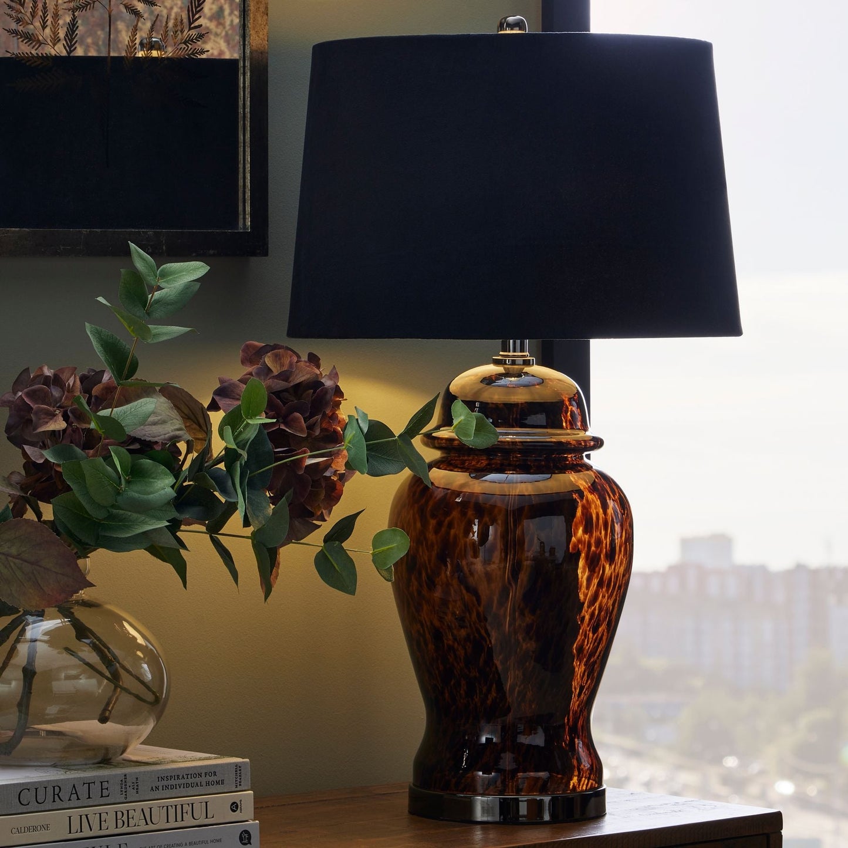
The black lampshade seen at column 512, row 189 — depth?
The camera is 161 cm from the black lampshade seen at column 512, row 189.
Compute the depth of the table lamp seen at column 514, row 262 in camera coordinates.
Its depth is about 161 cm.
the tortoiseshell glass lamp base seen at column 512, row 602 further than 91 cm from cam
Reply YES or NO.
YES
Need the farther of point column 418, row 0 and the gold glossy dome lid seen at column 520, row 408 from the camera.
Farther: point column 418, row 0
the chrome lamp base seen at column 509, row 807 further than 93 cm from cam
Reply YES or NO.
YES
